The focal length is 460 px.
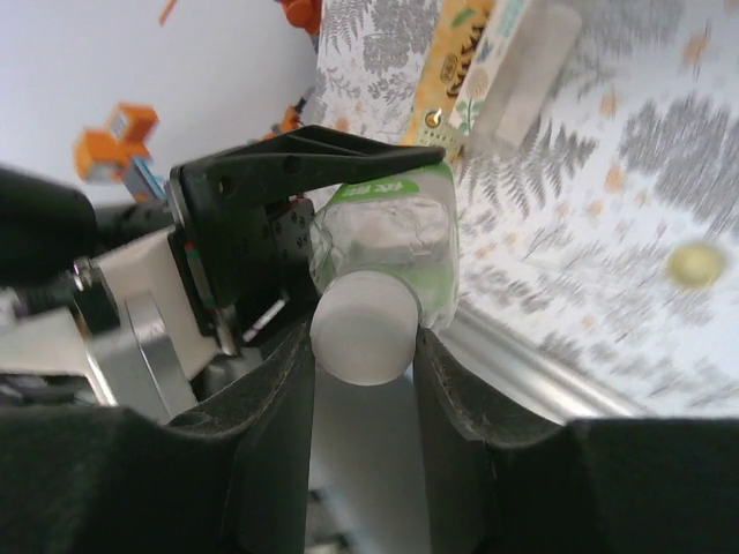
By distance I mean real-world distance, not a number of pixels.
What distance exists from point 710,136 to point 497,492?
0.344 meters

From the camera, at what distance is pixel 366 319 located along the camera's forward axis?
0.441 ft

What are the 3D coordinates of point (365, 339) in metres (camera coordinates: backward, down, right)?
(-0.136, 0.019, -0.002)

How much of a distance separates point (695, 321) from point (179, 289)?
335mm

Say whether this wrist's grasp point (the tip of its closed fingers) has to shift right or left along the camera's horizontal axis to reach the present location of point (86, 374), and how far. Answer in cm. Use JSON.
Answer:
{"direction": "left", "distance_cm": 8.8}

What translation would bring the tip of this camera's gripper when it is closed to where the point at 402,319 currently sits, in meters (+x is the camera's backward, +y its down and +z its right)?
(0.013, -0.006, 0.011)

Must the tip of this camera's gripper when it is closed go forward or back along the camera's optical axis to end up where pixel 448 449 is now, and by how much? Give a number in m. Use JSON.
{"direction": "back", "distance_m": 0.067}

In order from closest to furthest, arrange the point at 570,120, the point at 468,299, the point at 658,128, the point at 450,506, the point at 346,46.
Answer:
the point at 450,506 → the point at 658,128 → the point at 570,120 → the point at 468,299 → the point at 346,46

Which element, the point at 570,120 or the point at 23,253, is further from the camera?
the point at 570,120

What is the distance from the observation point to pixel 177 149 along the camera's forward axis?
73.3 centimetres

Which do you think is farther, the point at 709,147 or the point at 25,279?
the point at 709,147

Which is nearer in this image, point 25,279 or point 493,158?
point 25,279

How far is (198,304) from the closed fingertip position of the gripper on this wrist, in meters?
0.085

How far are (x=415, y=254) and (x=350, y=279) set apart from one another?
0.038 m

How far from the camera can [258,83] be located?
30.12 inches

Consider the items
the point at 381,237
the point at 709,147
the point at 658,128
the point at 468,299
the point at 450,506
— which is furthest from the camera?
the point at 468,299

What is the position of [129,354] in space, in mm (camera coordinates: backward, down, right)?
(-138, 24, -74)

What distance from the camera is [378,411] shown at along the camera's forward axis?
0.678 meters

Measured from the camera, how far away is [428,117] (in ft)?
1.453

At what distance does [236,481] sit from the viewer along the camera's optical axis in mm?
59

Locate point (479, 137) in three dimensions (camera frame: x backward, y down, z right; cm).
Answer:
(-46.7, -14.2, 11.1)

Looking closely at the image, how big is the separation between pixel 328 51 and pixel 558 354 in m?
0.566

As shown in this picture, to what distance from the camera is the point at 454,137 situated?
456 millimetres

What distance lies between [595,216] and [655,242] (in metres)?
0.052

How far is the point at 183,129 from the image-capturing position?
2.383ft

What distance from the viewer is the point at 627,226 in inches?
13.79

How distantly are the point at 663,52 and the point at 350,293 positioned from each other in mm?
325
